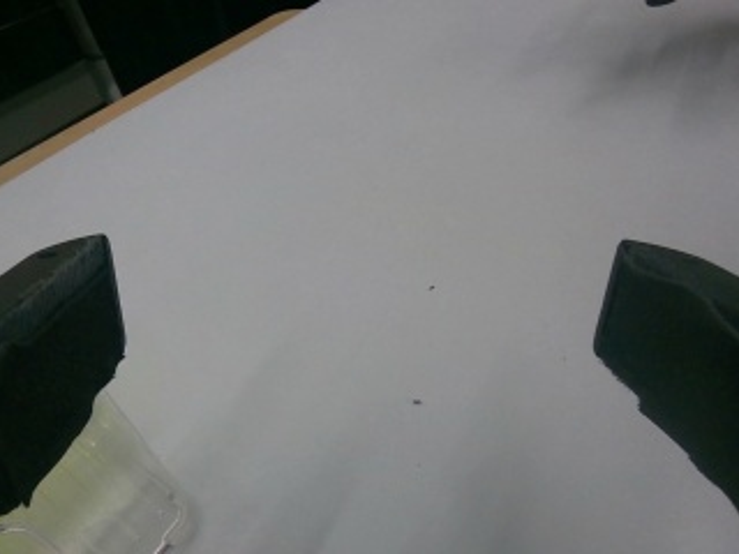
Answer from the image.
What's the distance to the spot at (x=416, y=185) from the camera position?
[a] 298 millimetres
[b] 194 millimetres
a
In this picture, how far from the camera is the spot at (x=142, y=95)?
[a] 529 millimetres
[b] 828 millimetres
a
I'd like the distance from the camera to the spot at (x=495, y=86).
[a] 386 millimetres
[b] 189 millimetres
a
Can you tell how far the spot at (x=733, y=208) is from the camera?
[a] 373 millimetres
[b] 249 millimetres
b
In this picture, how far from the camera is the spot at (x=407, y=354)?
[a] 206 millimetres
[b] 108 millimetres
a
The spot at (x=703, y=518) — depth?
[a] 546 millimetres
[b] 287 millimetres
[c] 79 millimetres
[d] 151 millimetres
d
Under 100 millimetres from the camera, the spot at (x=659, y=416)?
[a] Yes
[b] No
a
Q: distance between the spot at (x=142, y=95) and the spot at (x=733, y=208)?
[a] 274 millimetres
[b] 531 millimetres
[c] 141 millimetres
b
